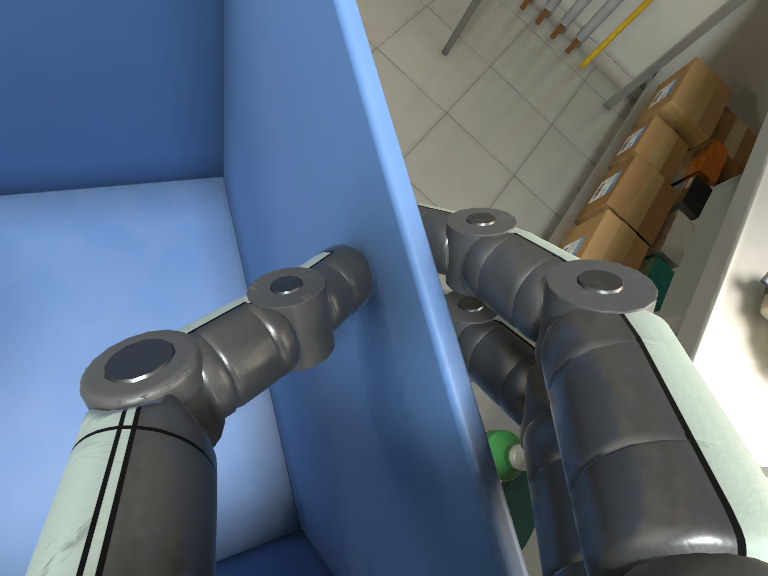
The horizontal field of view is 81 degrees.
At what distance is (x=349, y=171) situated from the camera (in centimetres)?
12.0

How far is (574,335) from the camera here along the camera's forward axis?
67 millimetres

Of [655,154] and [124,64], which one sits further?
[655,154]

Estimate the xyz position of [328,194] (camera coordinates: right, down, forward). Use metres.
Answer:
(-0.017, -0.029, 0.141)

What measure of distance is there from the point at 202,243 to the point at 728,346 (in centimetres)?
52.6

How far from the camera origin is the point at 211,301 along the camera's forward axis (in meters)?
0.40

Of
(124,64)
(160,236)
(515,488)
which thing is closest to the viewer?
(124,64)

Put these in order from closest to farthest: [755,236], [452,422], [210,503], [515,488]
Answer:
[210,503] < [452,422] < [755,236] < [515,488]

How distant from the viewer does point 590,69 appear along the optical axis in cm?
177.4

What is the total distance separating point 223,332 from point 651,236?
126.9 cm

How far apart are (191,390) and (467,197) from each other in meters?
1.39

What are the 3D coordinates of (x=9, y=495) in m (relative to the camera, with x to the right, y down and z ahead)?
(-0.267, 0.148, 0.321)

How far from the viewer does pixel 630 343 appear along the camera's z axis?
6.1 centimetres

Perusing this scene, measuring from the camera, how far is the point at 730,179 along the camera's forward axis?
4.962ft

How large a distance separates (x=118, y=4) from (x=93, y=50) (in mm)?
38

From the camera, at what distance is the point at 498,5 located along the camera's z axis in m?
1.70

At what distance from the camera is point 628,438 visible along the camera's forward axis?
50 mm

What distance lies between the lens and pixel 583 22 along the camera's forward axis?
1.71 meters

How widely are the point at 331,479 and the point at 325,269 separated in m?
0.15

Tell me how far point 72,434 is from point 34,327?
8.9 centimetres

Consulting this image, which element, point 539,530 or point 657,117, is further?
point 657,117

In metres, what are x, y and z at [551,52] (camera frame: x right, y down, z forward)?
(0.642, -0.902, 1.724)

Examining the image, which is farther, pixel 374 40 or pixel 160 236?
pixel 374 40
